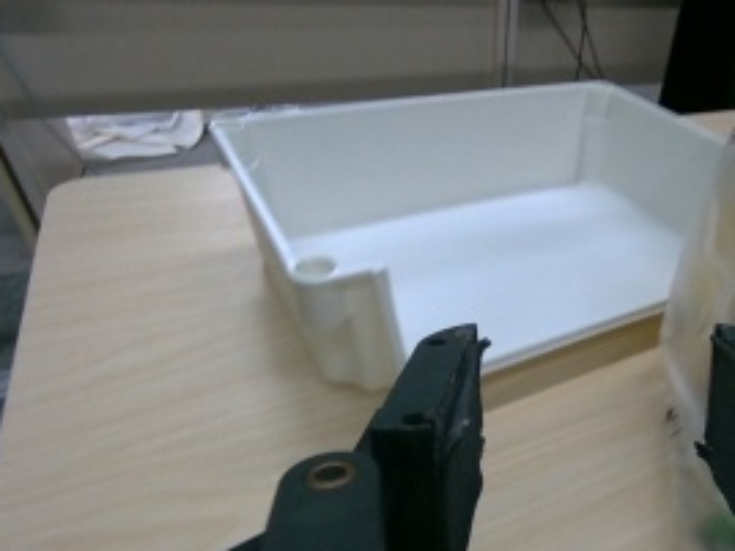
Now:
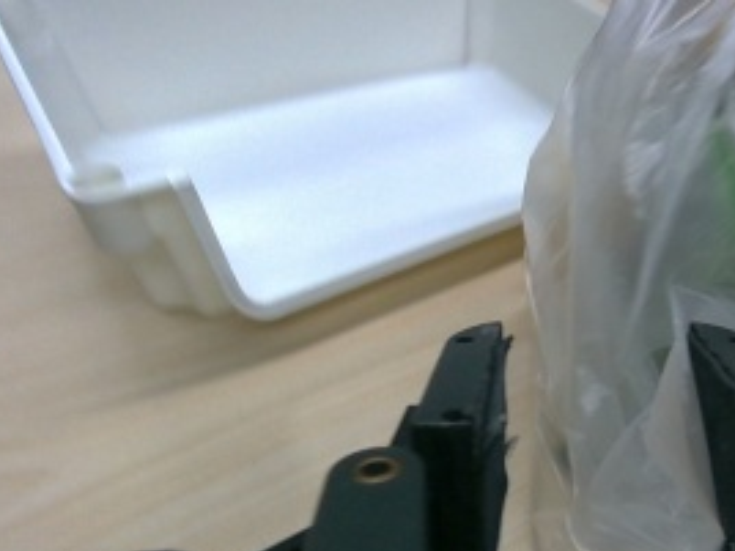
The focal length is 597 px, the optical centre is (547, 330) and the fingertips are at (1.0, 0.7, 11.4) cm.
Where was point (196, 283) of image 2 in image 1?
[366, 360]
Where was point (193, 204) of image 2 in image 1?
[384, 288]
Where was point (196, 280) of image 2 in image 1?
[367, 357]
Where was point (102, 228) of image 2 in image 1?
[310, 306]
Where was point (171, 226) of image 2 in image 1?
[362, 306]
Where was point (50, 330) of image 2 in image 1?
[239, 397]
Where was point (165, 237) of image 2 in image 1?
[354, 316]
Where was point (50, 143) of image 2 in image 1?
[277, 238]
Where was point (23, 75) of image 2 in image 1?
[249, 185]
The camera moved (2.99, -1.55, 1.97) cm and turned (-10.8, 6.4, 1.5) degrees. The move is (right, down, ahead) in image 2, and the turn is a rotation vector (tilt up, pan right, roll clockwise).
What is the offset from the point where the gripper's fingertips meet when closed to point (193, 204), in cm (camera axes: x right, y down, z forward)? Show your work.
Match in image 1: (384, 288)
Lens distortion: small
With the camera's turn undone = (384, 288) rotated by (10.8, -6.4, -1.5) degrees = (300, 174)
Shift in x = 300 - 193 = 107 px
Pixels from centre = 300 - 547 = -247 px
Depth = (focal length * move right - pixels from centre * move ahead) / shift = (597 * 2.99 - (-247) * 1.97) / 107 = (1785.03 - (-486.59)) / 107 = 2271.62 / 107 = 21.2 cm
Right of the camera ≈ -12.7 cm
Down from the camera ≈ -4.6 cm
From the fingertips = (right, down, depth) - fingertips = (-12.7, -4.6, 21.2) - (1.0, 0.7, 11.4) = (-13.7, -5.3, 9.8) cm
Would the fingertips close on that exact spot? no
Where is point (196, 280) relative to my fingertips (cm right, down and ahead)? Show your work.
Match in image 1: (367, 357)
Lens distortion: small
With the camera's turn undone = (367, 357) rotated by (10.8, -6.4, -1.5) degrees = (289, 248)
Shift in x = 289 - 196 = 93 px
Pixels from centre = 289 - 547 = -258 px
Depth = (focal length * move right - pixels from centre * move ahead) / shift = (597 * 2.99 - (-258) * 1.97) / 93 = (1785.03 - (-508.26)) / 93 = 2293.29 / 93 = 24.7 cm
Right of the camera ≈ -14.7 cm
Down from the camera ≈ -2.1 cm
From the fingertips = (right, down, depth) - fingertips = (-14.7, -2.1, 24.7) - (1.0, 0.7, 11.4) = (-15.7, -2.8, 13.3) cm
Would the fingertips close on that exact spot? no
